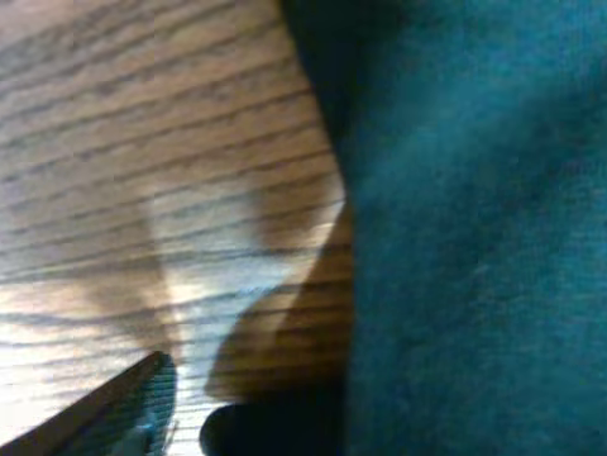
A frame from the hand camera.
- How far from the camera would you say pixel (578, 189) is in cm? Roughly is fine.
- It's 6 cm away.
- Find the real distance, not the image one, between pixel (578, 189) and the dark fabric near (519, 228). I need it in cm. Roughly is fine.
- Roughly 1 cm.
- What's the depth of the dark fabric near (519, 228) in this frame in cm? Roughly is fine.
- It's 6 cm away.
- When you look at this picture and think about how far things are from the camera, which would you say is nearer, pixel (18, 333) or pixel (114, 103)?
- Pixel (114, 103) is closest.
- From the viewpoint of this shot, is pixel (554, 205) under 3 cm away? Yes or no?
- No.
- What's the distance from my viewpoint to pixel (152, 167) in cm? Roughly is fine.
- Approximately 8 cm.
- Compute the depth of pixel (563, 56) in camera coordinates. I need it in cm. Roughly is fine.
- 6 cm from the camera.
